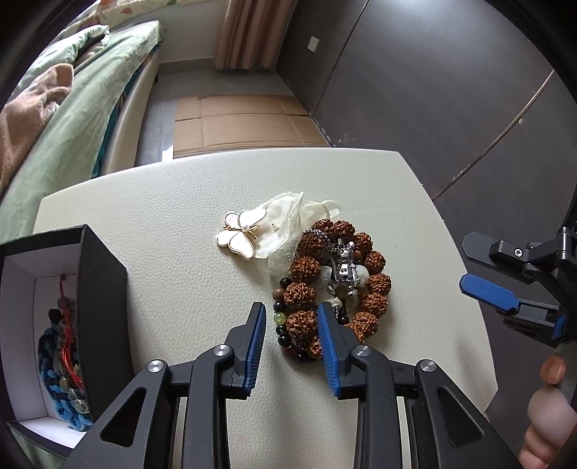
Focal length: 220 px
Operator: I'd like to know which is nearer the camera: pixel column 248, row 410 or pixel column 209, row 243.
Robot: Pixel column 248, row 410.
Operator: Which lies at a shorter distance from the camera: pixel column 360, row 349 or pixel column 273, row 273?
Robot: Pixel column 360, row 349.
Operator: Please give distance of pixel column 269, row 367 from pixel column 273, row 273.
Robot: ~6.0 centimetres.
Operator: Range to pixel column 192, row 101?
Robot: ~86.3 centimetres.
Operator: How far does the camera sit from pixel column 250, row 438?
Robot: ~9.8 centimetres.
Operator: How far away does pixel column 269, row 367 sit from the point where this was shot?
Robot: ~12.2 centimetres.
